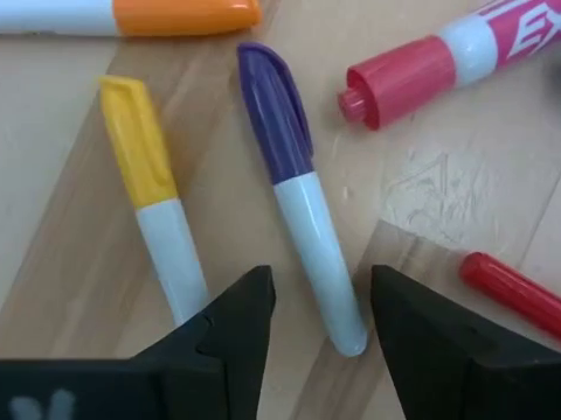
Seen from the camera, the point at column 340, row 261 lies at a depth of 97 millimetres.
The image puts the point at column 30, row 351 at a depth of 101 millimetres.
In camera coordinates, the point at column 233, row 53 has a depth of 100 millimetres.
